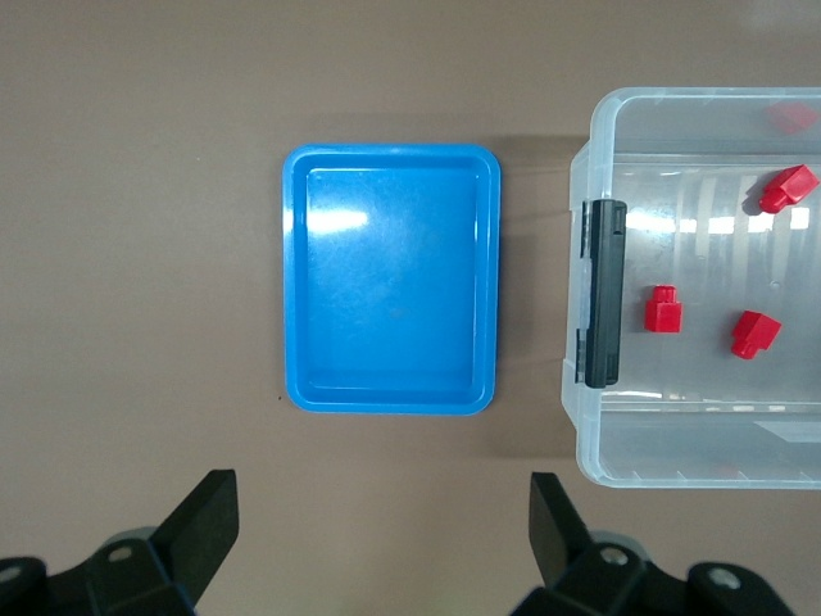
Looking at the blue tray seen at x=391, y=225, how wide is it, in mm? 264 mm.
